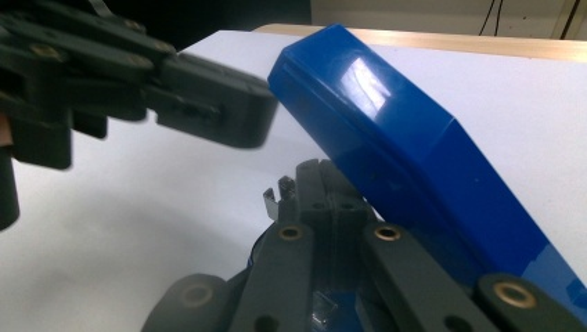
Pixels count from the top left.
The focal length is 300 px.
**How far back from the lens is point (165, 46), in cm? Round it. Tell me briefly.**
From where the picture was taken, point (165, 46) is about 11 cm away.

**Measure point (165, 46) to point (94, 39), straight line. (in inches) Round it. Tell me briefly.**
Going straight from point (165, 46) to point (94, 39) covers 1 in.

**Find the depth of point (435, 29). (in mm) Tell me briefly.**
The z-distance from the camera to point (435, 29) is 1216 mm.

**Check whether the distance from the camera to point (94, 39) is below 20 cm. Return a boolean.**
True

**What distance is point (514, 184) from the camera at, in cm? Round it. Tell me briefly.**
Relative to the camera, point (514, 184) sits at a depth of 15 cm.

